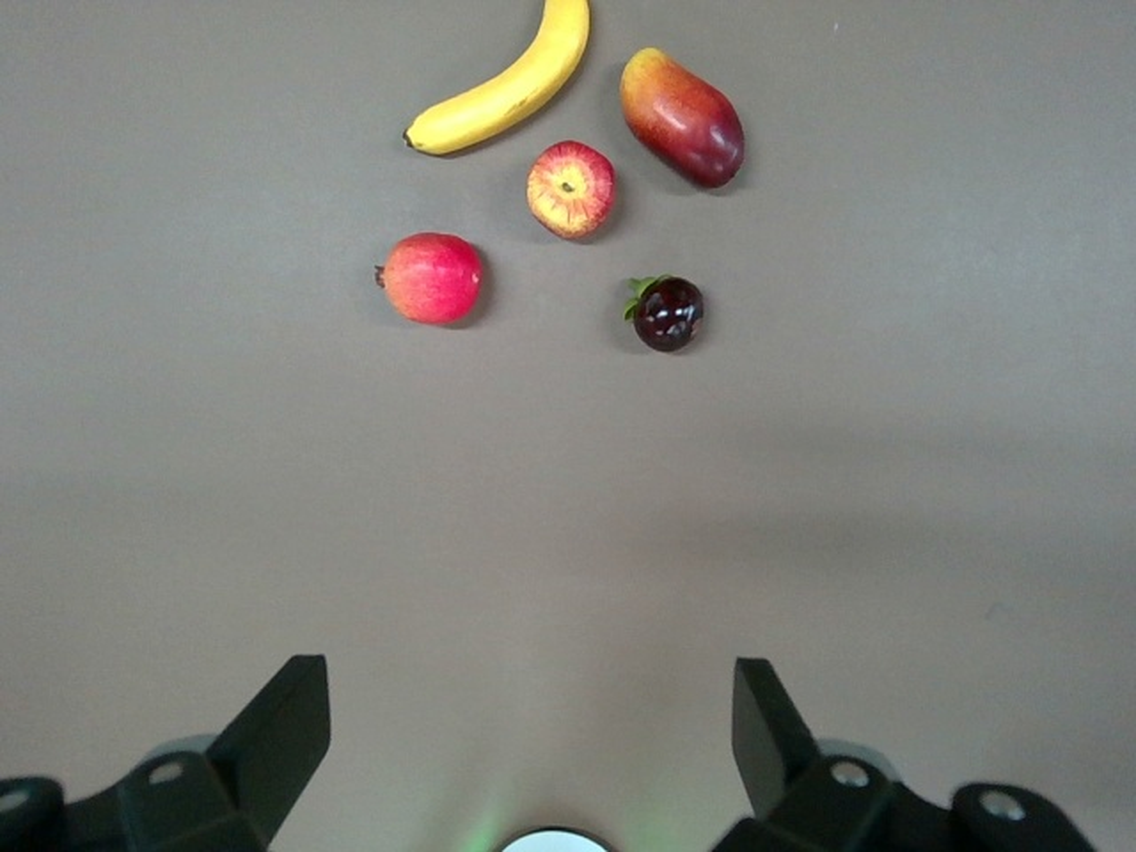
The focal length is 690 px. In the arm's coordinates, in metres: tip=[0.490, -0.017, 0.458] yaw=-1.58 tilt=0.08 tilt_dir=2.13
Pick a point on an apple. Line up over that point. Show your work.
Apple: at (574, 189)
Going straight down, the gripper lands at: (596, 435)
Gap right in the image ≈ -0.013 m
Gap up in the image ≈ 0.202 m
Image right, in the arm's axes = (cos(yaw), sin(yaw)) = (cos(-1.58), sin(-1.58)) = (-0.009, -1.000)
Image up, in the arm's axes = (-sin(yaw), cos(yaw)) = (1.000, -0.009)
Move = gap right · image right + gap up · image up = -0.013 · (-0.009, -1.000) + 0.202 · (1.000, -0.009) = (0.202, 0.011) m
Target = tip + move = (0.490, -0.017) + (0.202, 0.011) = (0.692, -0.006) m
Distance to move = √(0.202² + 0.011²) = 0.202 m
Already lined up (within 0.02 m)? 0.202 ≥ 0.02, so no
